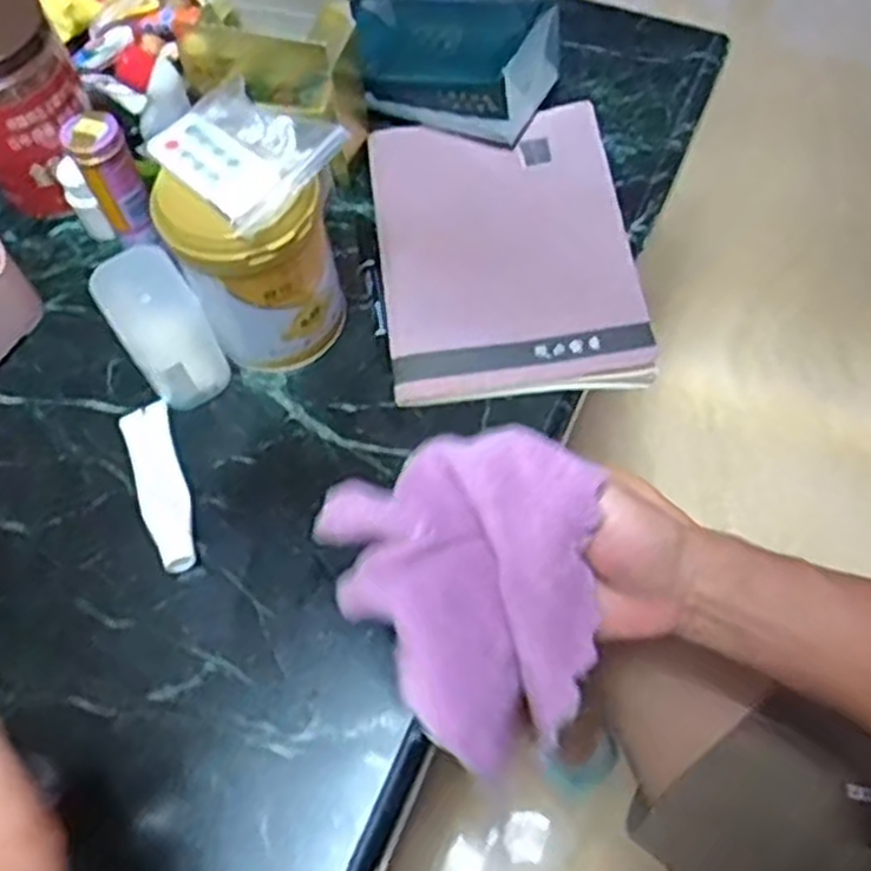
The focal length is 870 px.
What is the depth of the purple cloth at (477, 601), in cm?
41.5
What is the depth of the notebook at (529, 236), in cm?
64.9
